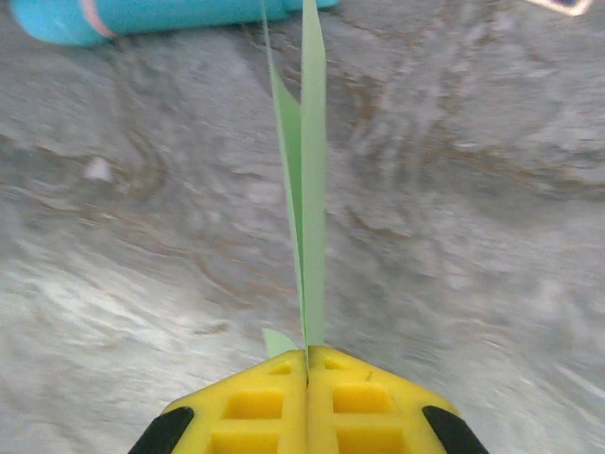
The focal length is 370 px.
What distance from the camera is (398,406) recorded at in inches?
2.51

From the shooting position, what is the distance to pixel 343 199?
226 millimetres

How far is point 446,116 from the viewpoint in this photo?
22.0 cm

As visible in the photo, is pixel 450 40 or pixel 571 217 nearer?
pixel 571 217

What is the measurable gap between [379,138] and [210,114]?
119mm

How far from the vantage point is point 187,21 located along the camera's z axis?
0.256m

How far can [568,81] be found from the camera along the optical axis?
0.207 m

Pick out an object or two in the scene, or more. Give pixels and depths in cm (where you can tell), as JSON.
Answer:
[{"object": "paper", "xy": [311, 170]}, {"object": "teal cylindrical tube", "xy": [170, 16], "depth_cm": 25.3}]

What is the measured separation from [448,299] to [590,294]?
2.73 inches

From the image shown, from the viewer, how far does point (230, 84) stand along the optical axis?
0.849 ft

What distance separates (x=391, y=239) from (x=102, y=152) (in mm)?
220

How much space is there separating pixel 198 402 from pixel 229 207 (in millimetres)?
185

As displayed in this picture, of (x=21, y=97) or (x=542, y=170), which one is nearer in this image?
(x=542, y=170)

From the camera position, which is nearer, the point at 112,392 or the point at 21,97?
the point at 112,392

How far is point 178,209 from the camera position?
0.827ft

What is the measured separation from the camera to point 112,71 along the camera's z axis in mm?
286

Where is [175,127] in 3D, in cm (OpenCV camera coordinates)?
(-9.2, -7.2, 26.3)

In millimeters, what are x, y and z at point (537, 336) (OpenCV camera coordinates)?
(122, 57, 190)
